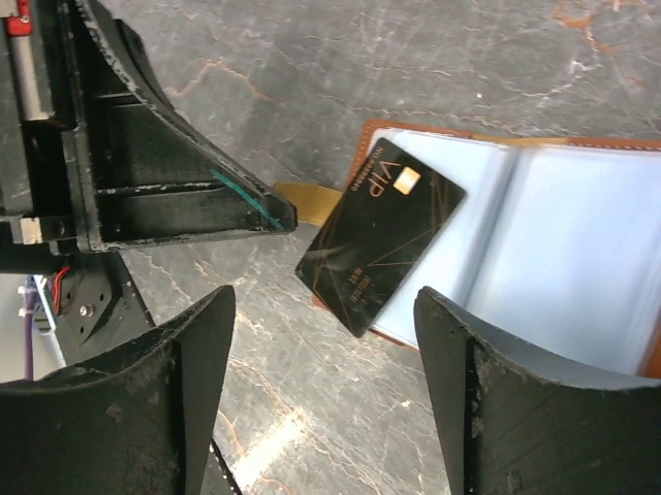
- depth to the spot at pixel (145, 142): 6.7 in
- the spot at pixel (595, 294) range from camera: 5.0 in
- depth of the spot at pixel (152, 19): 13.7 in
- the spot at pixel (423, 474) distance from lens: 7.2 in
- the spot at pixel (209, 433) or the spot at pixel (323, 425) farther away: The spot at pixel (323, 425)
- the spot at pixel (323, 434) depth value: 8.5 in
